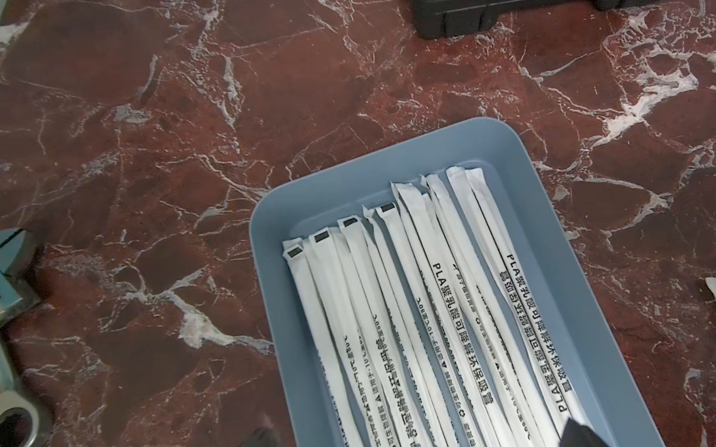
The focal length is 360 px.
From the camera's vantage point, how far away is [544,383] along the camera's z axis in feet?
0.698

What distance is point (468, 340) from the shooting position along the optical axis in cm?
22.6

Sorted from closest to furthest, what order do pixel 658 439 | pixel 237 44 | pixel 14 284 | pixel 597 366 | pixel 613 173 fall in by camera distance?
pixel 658 439
pixel 597 366
pixel 613 173
pixel 14 284
pixel 237 44

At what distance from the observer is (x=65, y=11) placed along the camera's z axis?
0.389 meters

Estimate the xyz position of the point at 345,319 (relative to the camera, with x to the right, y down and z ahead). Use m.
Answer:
(-0.006, 0.060, 0.243)

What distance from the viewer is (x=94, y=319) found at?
28.9 cm

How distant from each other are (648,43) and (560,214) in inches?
6.88

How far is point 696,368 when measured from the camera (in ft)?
0.663

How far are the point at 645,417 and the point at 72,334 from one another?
0.370 m

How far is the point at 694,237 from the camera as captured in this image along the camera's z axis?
0.226 meters

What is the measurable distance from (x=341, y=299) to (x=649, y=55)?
1.042ft

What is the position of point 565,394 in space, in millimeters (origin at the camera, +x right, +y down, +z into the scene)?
(132, 102, 208)

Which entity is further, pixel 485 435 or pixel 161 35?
pixel 161 35

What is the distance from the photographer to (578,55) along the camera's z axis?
287 mm

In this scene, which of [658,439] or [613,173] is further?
[613,173]

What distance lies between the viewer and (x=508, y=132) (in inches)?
9.22

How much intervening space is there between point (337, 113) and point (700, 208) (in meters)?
0.290

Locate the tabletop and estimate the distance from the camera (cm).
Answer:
(129, 139), 33.3 cm

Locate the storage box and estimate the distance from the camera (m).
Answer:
[262,261], 0.241 m
